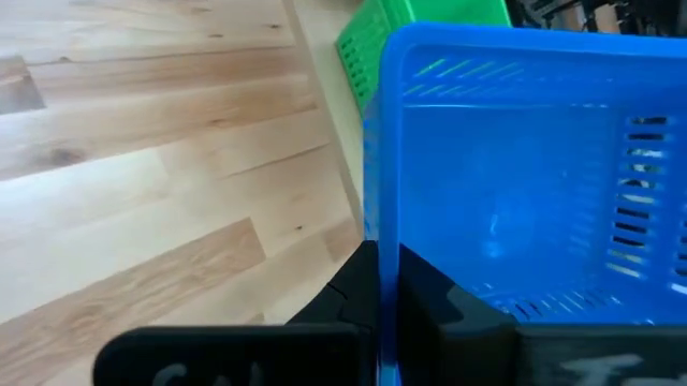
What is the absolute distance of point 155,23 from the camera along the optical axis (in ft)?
1.041

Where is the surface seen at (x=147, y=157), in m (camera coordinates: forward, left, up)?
(0.297, 0.171, 0.034)

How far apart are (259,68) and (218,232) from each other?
0.187 m

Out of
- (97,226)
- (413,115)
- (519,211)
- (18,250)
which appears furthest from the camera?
(97,226)

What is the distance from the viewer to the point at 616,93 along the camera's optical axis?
156mm

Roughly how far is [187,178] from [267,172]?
3.30 inches

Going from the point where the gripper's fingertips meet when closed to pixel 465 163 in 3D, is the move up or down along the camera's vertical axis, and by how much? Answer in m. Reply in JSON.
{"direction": "up", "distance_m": 0.036}

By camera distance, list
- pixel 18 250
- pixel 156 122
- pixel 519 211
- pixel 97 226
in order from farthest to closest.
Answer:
pixel 156 122 → pixel 97 226 → pixel 18 250 → pixel 519 211

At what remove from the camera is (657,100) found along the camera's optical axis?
0.168m

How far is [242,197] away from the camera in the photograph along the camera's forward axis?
349 millimetres

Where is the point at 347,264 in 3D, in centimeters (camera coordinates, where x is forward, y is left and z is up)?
(8.7, 0.0, -1.7)

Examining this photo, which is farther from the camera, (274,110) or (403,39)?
(274,110)

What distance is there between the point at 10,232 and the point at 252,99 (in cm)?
23.0

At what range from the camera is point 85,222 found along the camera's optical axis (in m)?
0.261

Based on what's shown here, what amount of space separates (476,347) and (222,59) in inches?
15.01

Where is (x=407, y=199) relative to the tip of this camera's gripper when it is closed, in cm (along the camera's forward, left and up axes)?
(6.0, -1.9, 1.7)

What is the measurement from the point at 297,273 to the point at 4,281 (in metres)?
0.231

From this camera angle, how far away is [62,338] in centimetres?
24.2

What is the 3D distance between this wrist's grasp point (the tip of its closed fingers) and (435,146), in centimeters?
8.0

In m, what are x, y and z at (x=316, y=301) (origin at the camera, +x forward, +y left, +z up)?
(0.067, 0.006, -0.020)

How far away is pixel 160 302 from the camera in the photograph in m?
0.286

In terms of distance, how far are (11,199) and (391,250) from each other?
0.937 ft

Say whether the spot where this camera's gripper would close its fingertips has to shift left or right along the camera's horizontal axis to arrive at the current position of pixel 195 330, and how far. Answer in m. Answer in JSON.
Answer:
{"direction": "left", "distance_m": 0.026}

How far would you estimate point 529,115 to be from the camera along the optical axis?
0.176 metres

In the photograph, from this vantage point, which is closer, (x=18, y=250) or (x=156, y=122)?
(x=18, y=250)

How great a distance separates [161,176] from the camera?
0.991 feet
